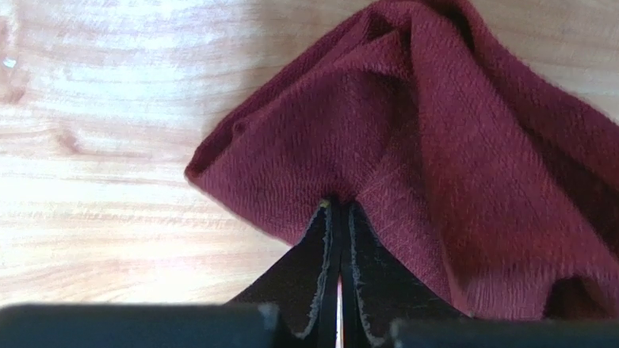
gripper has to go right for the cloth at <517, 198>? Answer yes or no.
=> Yes
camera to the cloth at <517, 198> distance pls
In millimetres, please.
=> 92
